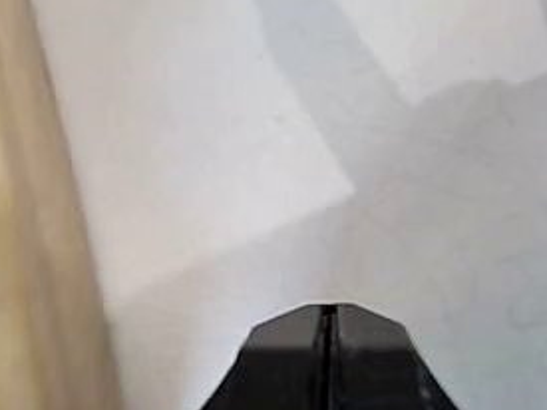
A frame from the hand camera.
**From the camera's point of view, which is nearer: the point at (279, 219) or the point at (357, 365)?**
the point at (357, 365)

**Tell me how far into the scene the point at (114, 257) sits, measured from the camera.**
~12.2 cm

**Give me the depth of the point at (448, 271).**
~11.4 cm

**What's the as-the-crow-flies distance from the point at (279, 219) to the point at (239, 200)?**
~1.0 cm

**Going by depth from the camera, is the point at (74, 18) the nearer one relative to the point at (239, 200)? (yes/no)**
no

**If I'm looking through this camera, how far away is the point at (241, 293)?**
~11.7 cm

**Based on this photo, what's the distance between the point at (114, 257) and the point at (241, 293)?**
~2.6 cm

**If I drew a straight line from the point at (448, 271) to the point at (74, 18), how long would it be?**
~10.3 cm

